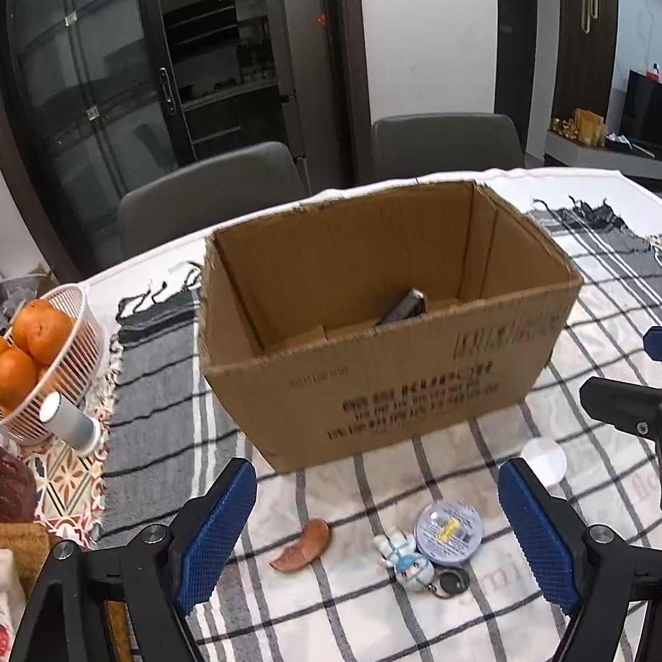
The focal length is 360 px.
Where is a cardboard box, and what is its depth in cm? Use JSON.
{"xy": [295, 289], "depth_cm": 31.2}
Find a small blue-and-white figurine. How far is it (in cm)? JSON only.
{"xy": [414, 571], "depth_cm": 20.9}
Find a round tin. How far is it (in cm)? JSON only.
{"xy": [449, 529], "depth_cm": 23.1}
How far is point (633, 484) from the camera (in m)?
0.248
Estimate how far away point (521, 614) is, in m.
0.200
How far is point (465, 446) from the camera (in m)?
0.289
